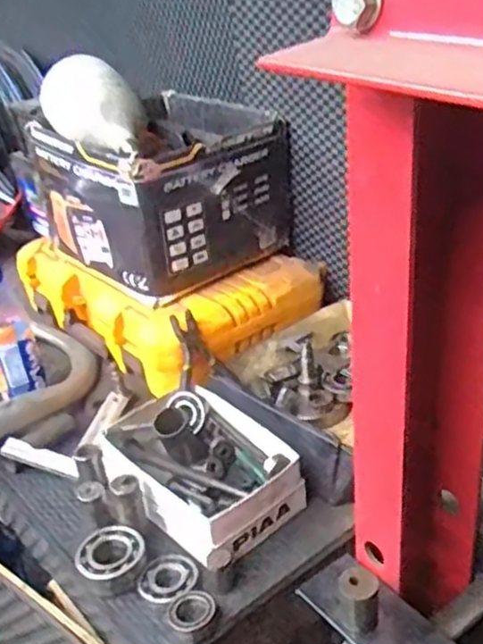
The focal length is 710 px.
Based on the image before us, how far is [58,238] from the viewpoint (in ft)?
3.56

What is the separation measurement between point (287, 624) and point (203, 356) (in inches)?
13.45

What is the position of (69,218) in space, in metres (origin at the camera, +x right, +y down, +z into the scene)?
(-0.239, -0.143, 1.004)

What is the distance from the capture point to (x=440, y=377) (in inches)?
19.88

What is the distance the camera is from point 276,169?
1.01 meters

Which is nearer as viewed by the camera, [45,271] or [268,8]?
[268,8]

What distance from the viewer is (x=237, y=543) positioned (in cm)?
72.8

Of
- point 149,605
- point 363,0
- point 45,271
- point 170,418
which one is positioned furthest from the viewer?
point 45,271

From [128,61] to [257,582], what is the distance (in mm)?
991

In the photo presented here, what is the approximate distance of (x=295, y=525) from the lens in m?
0.78

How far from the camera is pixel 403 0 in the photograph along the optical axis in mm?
325

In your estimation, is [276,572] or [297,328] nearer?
[276,572]

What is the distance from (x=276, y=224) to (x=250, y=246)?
0.05 metres

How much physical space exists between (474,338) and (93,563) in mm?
455

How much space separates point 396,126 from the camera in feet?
1.16

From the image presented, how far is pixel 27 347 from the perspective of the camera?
946mm

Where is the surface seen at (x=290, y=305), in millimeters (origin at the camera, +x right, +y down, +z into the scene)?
(72, -24, 1031)

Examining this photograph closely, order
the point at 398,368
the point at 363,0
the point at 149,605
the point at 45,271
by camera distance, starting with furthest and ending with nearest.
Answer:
1. the point at 45,271
2. the point at 149,605
3. the point at 398,368
4. the point at 363,0

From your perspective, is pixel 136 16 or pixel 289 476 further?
pixel 136 16

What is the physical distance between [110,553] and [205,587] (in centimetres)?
10.4

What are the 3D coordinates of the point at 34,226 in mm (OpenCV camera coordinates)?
(-394, -181, 1380)

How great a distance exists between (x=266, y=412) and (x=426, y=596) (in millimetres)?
322

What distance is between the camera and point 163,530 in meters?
0.76
